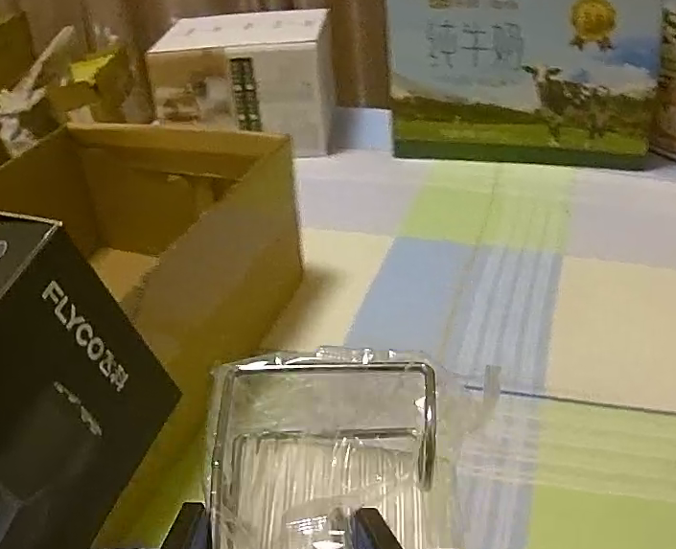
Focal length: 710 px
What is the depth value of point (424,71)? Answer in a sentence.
It's 27.0 inches away.
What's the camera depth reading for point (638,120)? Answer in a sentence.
It's about 26.4 inches away.
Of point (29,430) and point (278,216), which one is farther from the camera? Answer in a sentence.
Point (278,216) is the more distant one.
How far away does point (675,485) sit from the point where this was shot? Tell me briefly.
Maybe 15.0 inches.
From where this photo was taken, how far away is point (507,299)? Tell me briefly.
21.3 inches from the camera.
